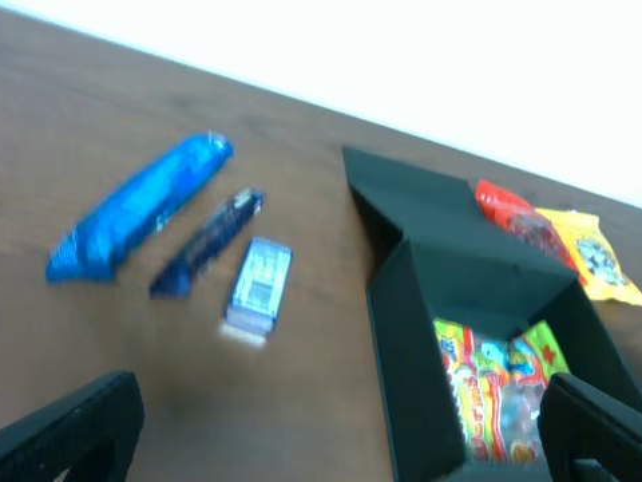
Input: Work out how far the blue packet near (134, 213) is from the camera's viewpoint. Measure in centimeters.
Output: 32.9 centimeters.
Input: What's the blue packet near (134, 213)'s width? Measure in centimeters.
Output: 4.5 centimeters.
